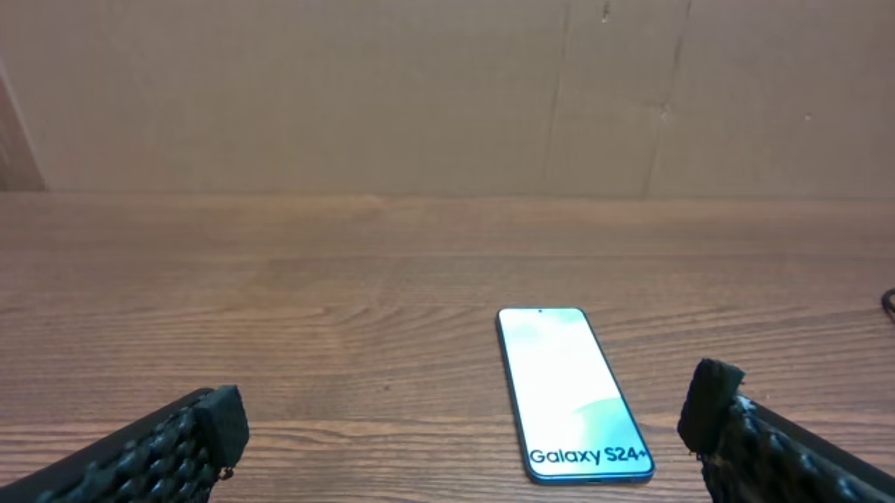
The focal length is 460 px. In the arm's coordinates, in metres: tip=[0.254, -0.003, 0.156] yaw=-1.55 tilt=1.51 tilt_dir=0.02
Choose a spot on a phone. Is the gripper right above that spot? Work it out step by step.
Phone: pixel (582, 442)
Spot straight below the gripper: below the image
Offset right in the image ≈ 0.090 m
Offset up in the image ≈ 0.119 m
Image right, in the arm's axes = (cos(yaw), sin(yaw)) = (cos(-1.55), sin(-1.55)) = (0.021, -1.000)
Image up, in the arm's axes = (-sin(yaw), cos(yaw)) = (1.000, 0.021)
Move = offset right · image right + offset up · image up = 0.090 · (0.021, -1.000) + 0.119 · (1.000, 0.021) = (0.121, -0.088) m
Goal = tip + move = (0.254, -0.003) + (0.121, -0.088) = (0.375, -0.091) m
Distance to move = √(0.121² + (-0.088)²) = 0.150 m
Lined up (within 0.02 m)? 0.150 ≥ 0.02, so no
